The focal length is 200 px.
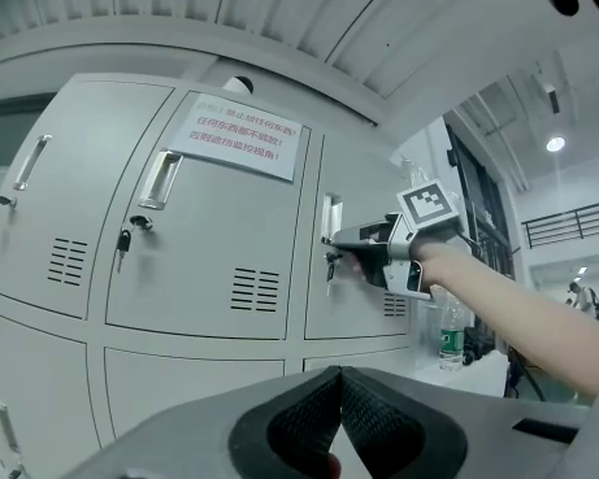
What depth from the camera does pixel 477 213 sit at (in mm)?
2250

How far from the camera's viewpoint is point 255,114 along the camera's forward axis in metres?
0.373

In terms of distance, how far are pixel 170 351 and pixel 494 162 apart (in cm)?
540.7

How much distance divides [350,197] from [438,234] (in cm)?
21.3

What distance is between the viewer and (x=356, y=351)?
1.028 ft

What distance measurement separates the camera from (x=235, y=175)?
32.6 centimetres

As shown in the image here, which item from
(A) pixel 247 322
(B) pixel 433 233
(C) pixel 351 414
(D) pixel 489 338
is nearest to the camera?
(C) pixel 351 414

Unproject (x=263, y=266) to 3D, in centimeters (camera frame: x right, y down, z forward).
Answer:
(-5.6, 4.1, 30.2)

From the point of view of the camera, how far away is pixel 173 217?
0.274m

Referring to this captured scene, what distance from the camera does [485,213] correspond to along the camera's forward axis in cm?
237.4

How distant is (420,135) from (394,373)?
6.650ft

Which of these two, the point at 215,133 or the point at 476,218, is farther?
the point at 476,218

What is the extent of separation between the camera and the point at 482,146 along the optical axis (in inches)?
108.67

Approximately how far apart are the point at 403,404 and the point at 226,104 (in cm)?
48.2

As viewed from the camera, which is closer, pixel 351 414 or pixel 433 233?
pixel 351 414

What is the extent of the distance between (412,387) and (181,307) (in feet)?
0.925

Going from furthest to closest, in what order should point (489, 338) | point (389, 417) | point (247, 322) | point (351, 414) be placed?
point (489, 338) > point (247, 322) > point (351, 414) > point (389, 417)

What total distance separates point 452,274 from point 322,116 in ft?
4.052

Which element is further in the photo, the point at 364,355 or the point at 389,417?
the point at 364,355

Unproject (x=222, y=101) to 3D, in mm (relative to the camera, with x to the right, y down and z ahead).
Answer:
(-157, -271, 354)

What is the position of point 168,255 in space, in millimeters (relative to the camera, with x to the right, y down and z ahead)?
(-184, 17, 259)

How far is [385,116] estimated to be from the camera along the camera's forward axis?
3.894ft

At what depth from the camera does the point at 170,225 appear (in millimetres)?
270
